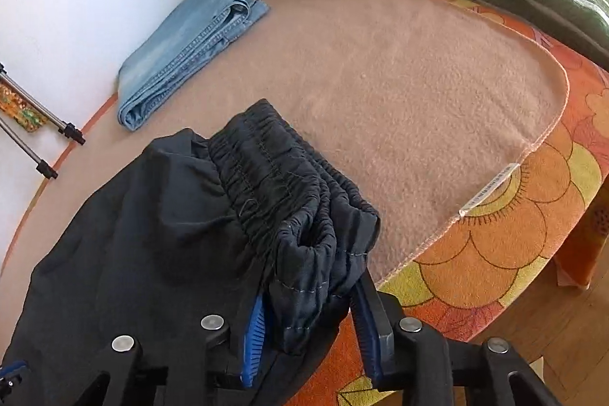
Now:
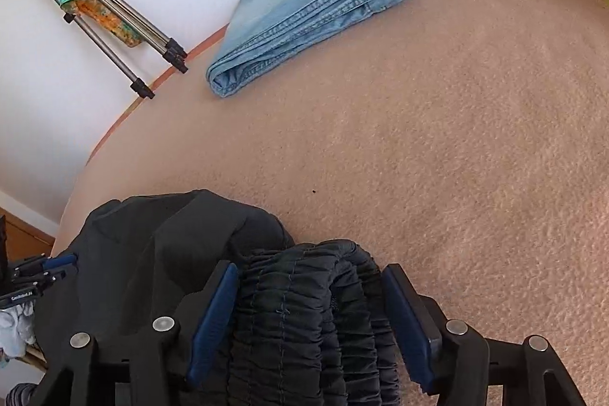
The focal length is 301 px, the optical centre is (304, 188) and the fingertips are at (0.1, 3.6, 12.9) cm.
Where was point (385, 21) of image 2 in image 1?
[239, 44]
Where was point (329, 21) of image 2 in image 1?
[202, 54]
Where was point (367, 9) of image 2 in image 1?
[225, 40]
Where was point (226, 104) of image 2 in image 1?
[138, 134]
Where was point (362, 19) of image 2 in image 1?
[223, 48]
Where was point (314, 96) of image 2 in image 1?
[207, 96]
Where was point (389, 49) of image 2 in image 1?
[247, 56]
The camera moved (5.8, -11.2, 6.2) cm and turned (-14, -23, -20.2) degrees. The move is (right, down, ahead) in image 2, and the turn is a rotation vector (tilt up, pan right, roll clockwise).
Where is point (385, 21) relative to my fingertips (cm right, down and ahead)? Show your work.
In image 1: (239, 44)
Lens distortion: large, but it mostly cancels out here
With the camera's turn undone = (239, 44) rotated by (14, 23, 20.2) degrees = (440, -61)
Disparity in y = -61 - 21 = -82 px
Pixels from centre = -61 - 188 = -249 px
Depth = (focal length * move down - pixels from centre * move ahead) / disparity = (301 * (-11.2) - (-249) * 6.2) / (-82) = (-3371.2 - (-1543.8)) / (-82) = -1827.4 / (-82) = 22.3 cm
Right of the camera ≈ 7.0 cm
Down from the camera ≈ -14.4 cm
Offset = (right, down, depth) - fingertips = (7.0, -14.4, 22.3) - (0.1, 3.6, 12.9) = (6.9, -18.0, 9.4) cm
Is that point where the fingertips would close? no
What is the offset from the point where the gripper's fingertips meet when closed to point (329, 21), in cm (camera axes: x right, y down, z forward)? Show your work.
In image 1: (202, 54)
Lens distortion: too large to triangulate
Estimated depth ≈ 23.7 cm
Right of the camera ≈ 2.2 cm
Down from the camera ≈ -14.9 cm
Offset = (right, down, depth) - fingertips = (2.2, -14.9, 23.7) - (0.1, 3.6, 12.9) = (2.1, -18.5, 10.8) cm
Is that point where the fingertips would close? no
